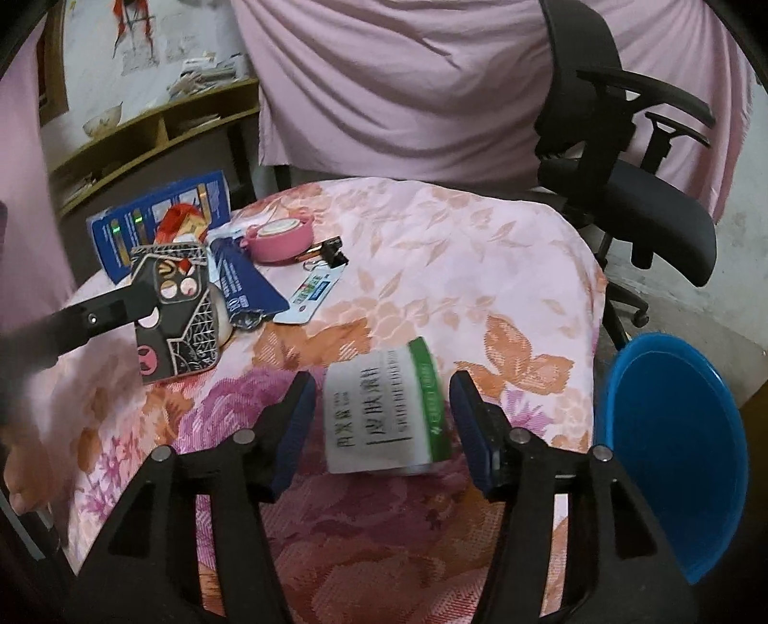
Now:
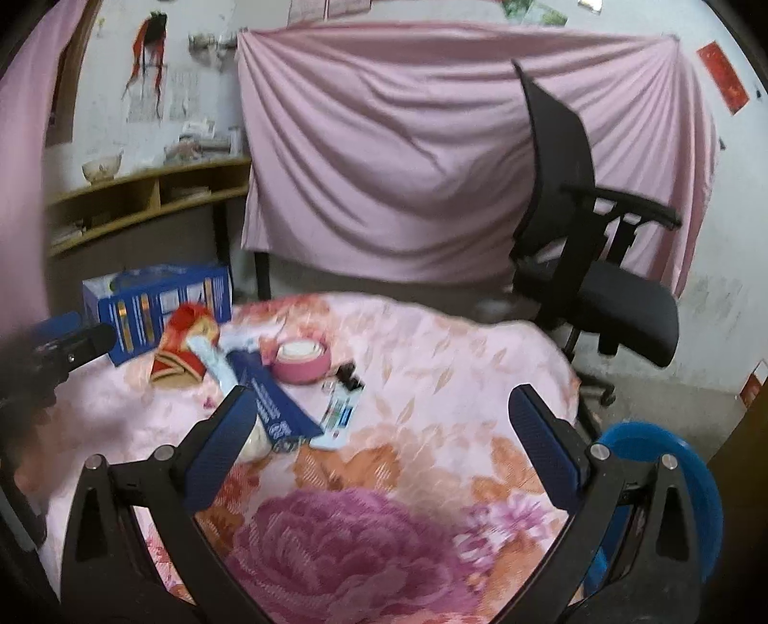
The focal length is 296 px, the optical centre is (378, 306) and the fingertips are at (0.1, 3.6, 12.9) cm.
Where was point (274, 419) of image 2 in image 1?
[234, 294]
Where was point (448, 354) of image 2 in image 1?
[445, 226]
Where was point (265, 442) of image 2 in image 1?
[226, 320]
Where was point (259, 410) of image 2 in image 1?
[222, 287]
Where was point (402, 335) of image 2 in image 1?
[396, 208]
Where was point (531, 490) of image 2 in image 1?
[532, 388]
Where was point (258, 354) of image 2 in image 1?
[240, 239]
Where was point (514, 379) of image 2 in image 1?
[521, 253]
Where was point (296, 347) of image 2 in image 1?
[275, 226]
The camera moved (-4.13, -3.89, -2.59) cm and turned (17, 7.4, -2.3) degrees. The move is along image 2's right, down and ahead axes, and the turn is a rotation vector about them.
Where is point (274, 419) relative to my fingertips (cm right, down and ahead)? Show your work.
Match in image 1: (234, 294)
Lens distortion: significant, but it mostly cancels in the depth
Without the rotation = (234, 294) rotated by (-17, -7.4, 2.3) degrees = (176, 379)
Parallax in x = 176 − 274 = -98 px
Pixels from centre = 176 − 378 = -202 px
Depth = (focal length × move right − pixels from centre × move ahead) ÷ parallax = (296 × (-4.13) − (-202) × (-2.59)) ÷ (-98) = (-1222.48 − 523.18) ÷ (-98) = -1745.66 ÷ (-98) = 17.8 cm
Right of the camera ≈ -6.9 cm
Down from the camera ≈ 7.6 cm
From the fingertips = (right, down, depth) − fingertips = (-6.9, 7.6, 17.8) − (0.1, 3.6, 12.9) = (-7.0, 4.0, 4.9) cm
Between the fingers? no
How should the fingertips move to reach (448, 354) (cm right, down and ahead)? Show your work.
Match in image 1: (445, 226)
Lens distortion: small
Without the rotation = (445, 226) rotated by (-17, -7.4, 2.3) degrees = (405, 318)
Parallax in x = 405 − 448 = -43 px
Pixels from centre = 405 − 378 = 27 px
Depth = (focal length × move right − pixels from centre × move ahead) ÷ parallax = (296 × (-4.13) − 27 × (-2.59)) ÷ (-43) = (-1222.48 − (-69.93)) ÷ (-43) = -1152.55 ÷ (-43) = 26.8 cm
Right of the camera ≈ 6.5 cm
Down from the camera ≈ 4.5 cm
From the fingertips = (right, down, depth) − fingertips = (6.5, 4.5, 26.8) − (0.1, 3.6, 12.9) = (6.4, 0.9, 13.9) cm
Between the fingers? no
